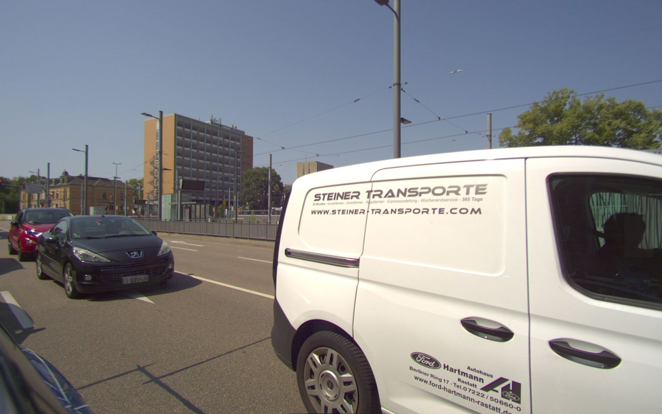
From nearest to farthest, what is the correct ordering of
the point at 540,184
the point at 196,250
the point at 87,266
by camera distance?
the point at 540,184 → the point at 87,266 → the point at 196,250

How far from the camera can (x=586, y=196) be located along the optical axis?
1.47 meters

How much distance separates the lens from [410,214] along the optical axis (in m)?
1.89

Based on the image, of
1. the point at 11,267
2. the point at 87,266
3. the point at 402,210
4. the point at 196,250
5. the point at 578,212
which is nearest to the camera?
the point at 578,212

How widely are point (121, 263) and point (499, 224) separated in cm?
608

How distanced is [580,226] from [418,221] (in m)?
0.69

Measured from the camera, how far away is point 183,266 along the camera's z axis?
948 cm

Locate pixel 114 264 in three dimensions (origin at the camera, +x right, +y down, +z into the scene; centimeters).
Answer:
(-349, 94, 569)

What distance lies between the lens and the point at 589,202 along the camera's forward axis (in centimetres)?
146

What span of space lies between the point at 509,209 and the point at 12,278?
399 inches

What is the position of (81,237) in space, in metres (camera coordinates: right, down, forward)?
(-5.12, 0.65, 7.20)

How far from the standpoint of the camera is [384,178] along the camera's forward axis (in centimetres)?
218

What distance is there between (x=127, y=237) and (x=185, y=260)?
14.9 ft

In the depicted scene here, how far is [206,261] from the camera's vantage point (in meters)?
10.5

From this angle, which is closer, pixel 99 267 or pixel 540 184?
pixel 540 184

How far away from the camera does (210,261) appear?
10572mm

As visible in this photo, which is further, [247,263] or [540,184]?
[247,263]

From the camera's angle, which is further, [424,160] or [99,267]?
[99,267]

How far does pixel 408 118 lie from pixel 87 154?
152 ft

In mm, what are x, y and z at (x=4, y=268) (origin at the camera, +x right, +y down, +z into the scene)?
(-8509, 1628, 9116)

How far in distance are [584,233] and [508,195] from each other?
357 mm

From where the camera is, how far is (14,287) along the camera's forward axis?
6892 millimetres

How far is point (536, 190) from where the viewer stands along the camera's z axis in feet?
5.12
